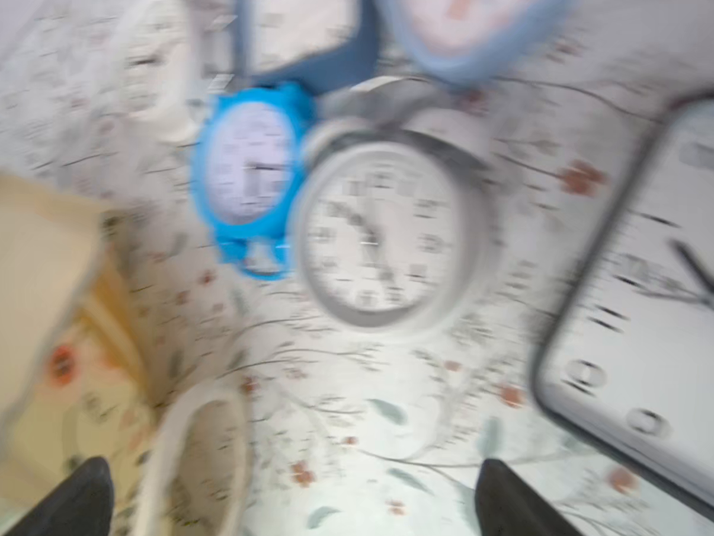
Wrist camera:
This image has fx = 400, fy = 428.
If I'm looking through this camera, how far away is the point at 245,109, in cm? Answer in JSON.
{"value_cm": 28.8}
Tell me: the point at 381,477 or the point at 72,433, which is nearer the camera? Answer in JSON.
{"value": "point at 72,433"}
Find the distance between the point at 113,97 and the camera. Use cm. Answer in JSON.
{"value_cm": 41.8}
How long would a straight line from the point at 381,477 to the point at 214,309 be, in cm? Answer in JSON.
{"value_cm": 18.2}
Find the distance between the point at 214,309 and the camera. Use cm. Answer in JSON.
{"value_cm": 33.7}
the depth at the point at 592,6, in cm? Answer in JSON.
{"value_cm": 23.7}
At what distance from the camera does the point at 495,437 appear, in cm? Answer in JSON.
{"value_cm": 24.6}
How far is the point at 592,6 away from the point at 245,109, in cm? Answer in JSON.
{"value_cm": 21.7}
